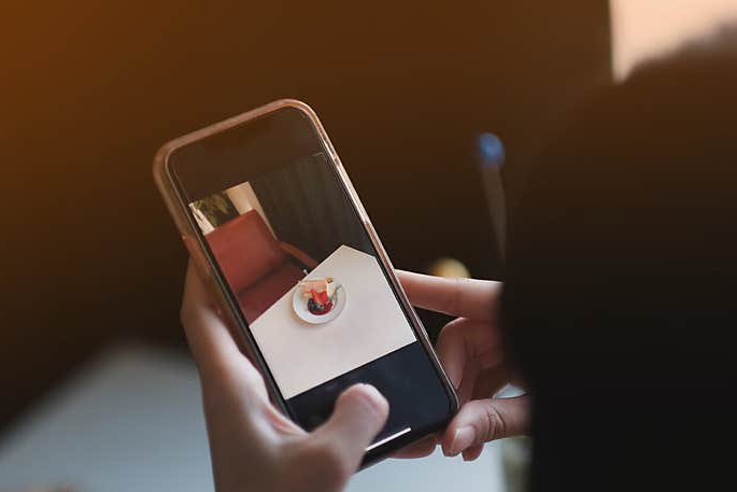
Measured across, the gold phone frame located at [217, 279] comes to 7 centimeters.
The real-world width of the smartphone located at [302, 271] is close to 6 centimeters.
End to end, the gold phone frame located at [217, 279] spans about 15 centimeters.
